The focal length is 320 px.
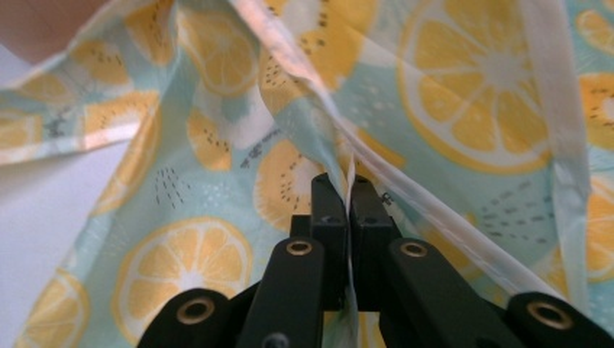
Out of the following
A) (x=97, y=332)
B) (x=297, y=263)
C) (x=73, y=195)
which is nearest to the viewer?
(x=297, y=263)

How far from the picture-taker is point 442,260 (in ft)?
0.209

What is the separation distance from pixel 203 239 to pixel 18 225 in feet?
0.315

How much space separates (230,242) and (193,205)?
0.074 ft

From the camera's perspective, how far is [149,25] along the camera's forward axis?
15.9cm

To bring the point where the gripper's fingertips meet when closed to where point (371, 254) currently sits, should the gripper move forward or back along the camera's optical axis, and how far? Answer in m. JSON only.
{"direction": "back", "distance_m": 0.039}

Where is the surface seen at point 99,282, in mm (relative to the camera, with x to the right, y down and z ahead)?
(-62, 32, 94)

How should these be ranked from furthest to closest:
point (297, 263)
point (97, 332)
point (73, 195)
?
point (73, 195) > point (97, 332) > point (297, 263)

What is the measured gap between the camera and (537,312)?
0.173ft

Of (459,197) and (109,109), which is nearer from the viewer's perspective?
(459,197)

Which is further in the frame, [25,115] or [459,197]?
[25,115]

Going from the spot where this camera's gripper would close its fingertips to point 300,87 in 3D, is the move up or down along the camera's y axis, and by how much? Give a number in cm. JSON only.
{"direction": "up", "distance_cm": 3.4}

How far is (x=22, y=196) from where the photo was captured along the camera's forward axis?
5.10 inches

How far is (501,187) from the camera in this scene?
99 mm

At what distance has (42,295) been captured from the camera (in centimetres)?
9.6

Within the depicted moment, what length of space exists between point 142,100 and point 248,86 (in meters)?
0.060

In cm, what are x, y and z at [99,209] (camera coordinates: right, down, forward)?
(-6.9, 1.2, 10.4)

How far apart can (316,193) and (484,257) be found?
0.053m

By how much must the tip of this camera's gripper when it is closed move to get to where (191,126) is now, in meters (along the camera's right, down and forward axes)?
(-0.054, -0.025, 0.011)

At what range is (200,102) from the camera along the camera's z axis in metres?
0.123

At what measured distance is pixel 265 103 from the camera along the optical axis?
11.1cm

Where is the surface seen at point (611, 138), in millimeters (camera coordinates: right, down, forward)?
(113, -13, 116)

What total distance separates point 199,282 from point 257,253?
1.9 centimetres

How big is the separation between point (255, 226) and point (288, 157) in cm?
2.8

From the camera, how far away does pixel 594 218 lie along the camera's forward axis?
96 millimetres

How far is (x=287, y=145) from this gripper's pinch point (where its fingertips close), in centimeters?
2.3

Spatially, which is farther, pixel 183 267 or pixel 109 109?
pixel 109 109
